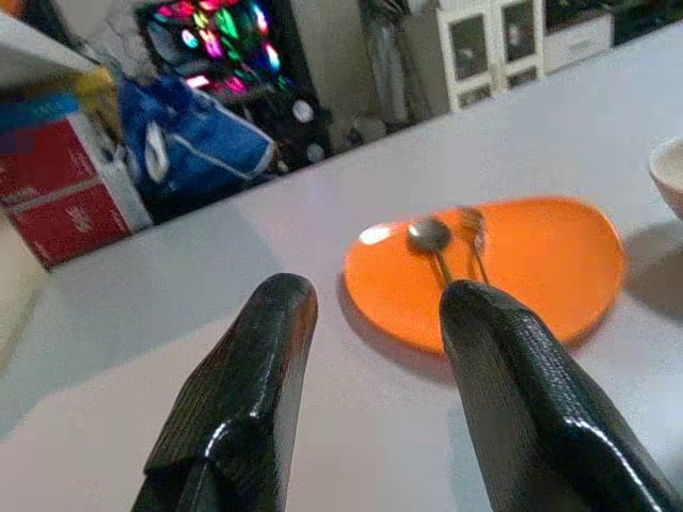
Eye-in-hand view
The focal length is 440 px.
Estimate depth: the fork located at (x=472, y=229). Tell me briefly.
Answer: I'd say 415 millimetres.
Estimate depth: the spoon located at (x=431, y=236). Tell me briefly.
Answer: I'd say 418 millimetres.
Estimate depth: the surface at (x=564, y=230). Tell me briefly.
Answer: I'd say 371 millimetres.
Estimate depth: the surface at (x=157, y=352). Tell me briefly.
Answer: I'd say 403 millimetres.
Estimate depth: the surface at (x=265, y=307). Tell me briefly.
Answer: I'd say 80 millimetres.
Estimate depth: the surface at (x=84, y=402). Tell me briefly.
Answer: I'd say 367 millimetres.
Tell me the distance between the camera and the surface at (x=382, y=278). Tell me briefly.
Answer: About 387 millimetres.
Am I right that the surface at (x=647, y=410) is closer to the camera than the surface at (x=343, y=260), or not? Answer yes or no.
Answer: yes
